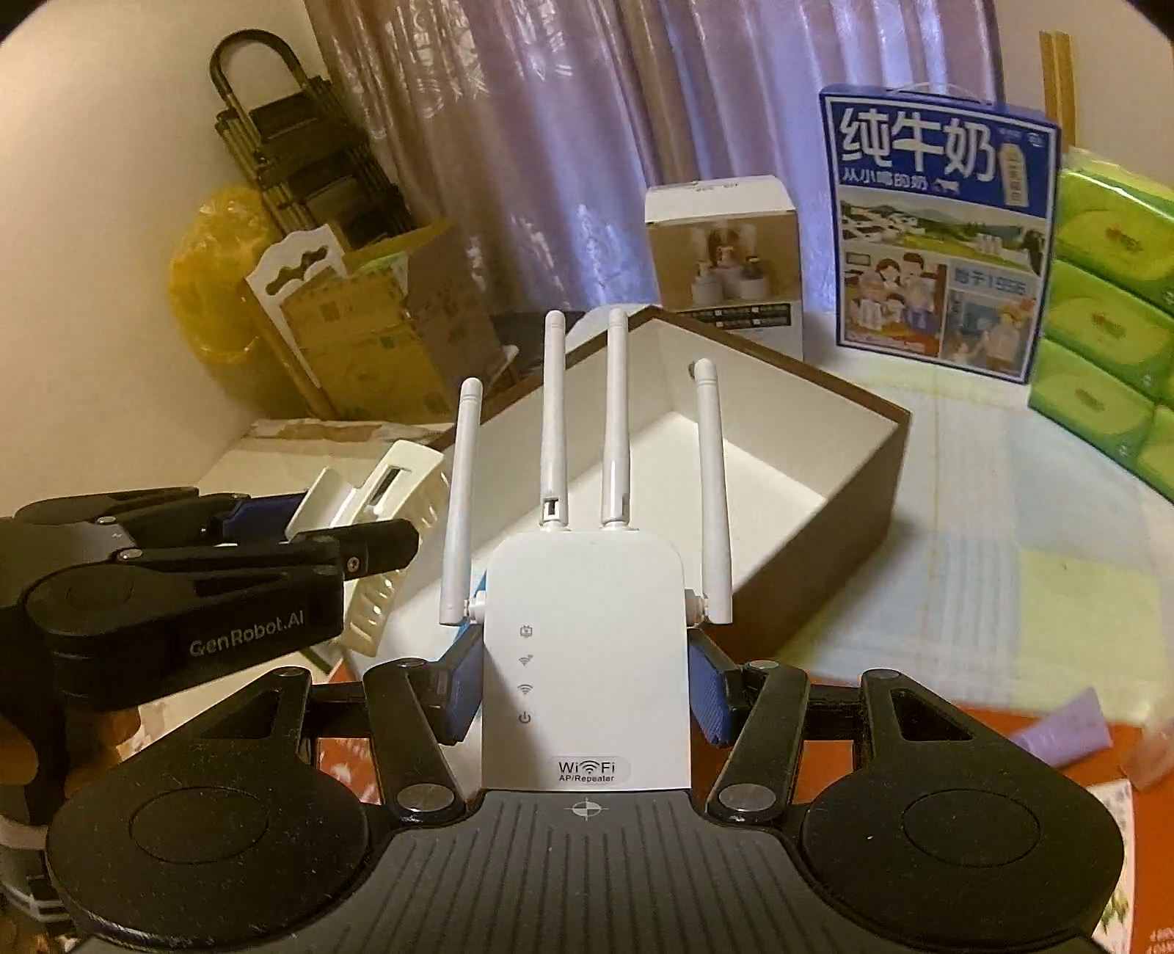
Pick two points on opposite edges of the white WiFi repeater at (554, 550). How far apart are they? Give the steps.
Real span ≈ 7.8 cm
Edge pixels: (444, 553), (729, 547)
Apparent span = √((729 - 444)² + (553 - 547)²) = 285 px
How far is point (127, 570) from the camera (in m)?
0.100
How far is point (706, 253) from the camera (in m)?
0.431
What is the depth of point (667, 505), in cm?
44.5
